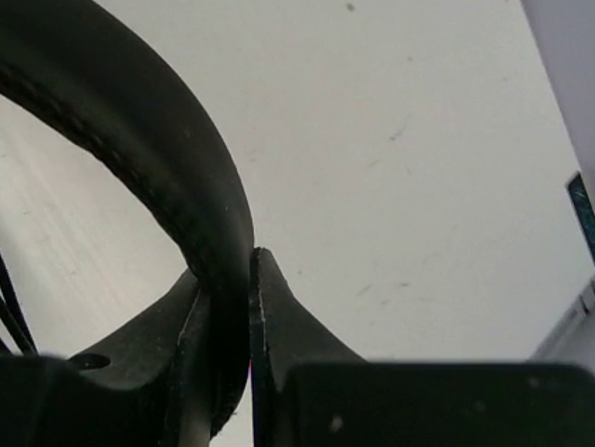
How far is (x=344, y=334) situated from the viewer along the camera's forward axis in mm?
443

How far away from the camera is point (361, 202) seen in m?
0.452

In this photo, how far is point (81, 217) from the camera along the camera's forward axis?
327 millimetres

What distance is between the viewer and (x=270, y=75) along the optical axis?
15.84 inches

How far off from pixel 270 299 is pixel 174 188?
0.086ft

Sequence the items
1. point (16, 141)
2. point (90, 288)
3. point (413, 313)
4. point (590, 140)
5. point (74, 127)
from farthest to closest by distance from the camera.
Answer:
point (590, 140), point (413, 313), point (90, 288), point (16, 141), point (74, 127)

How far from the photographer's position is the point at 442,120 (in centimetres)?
50.4

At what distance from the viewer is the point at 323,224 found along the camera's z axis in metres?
0.430

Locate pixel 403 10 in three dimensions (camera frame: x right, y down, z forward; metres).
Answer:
(0.092, -0.185, 0.478)

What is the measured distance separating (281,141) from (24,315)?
209mm

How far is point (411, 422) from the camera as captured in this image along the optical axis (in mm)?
37

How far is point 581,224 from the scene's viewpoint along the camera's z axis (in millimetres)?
632

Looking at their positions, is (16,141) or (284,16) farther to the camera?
(284,16)

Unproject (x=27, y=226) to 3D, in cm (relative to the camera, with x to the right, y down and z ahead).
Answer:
(-15.7, 0.2, 31.0)

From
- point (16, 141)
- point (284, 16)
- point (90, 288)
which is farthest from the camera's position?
point (284, 16)

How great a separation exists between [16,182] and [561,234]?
538mm

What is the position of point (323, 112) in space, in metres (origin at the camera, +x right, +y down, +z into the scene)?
(0.020, -0.087, 0.430)

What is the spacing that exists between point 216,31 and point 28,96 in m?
0.319

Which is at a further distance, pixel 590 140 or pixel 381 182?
pixel 590 140

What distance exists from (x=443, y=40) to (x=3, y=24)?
0.483 meters

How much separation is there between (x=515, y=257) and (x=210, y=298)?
1.681ft

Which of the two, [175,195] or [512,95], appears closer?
[175,195]

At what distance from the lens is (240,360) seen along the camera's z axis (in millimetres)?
116
